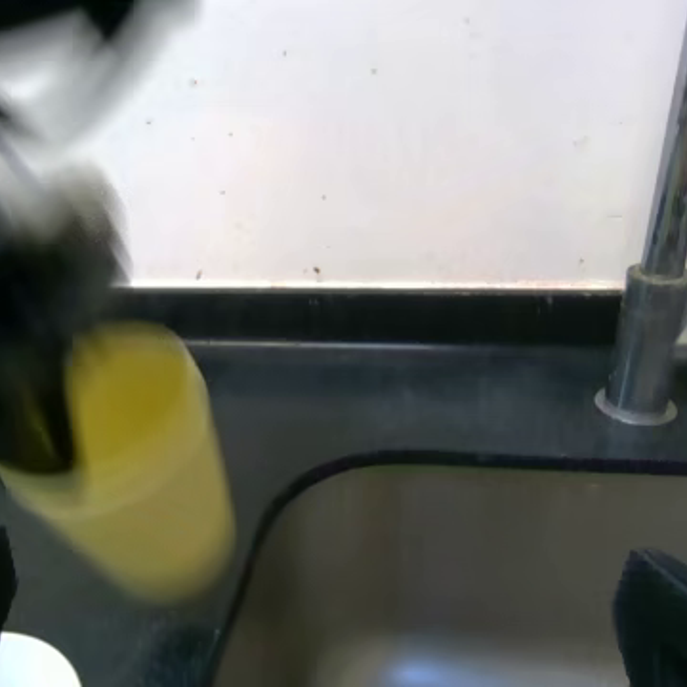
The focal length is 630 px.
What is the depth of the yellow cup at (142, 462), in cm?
23.9
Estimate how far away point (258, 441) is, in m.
0.396
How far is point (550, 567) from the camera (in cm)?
30.1
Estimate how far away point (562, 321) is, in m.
0.468
